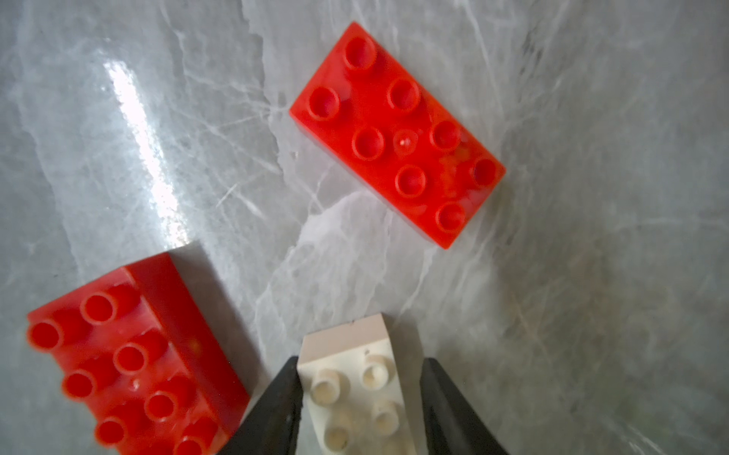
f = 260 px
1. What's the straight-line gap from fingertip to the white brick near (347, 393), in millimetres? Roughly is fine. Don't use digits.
Thirteen millimetres.
